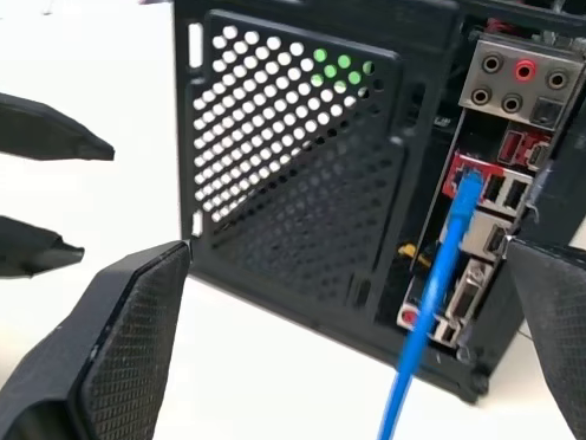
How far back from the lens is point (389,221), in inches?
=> 8.4 in
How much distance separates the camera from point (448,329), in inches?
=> 9.2 in
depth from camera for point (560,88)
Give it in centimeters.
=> 15.5 cm
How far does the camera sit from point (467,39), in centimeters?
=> 16.2 cm
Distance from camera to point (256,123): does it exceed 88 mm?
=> yes
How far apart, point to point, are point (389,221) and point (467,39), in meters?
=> 0.085 m
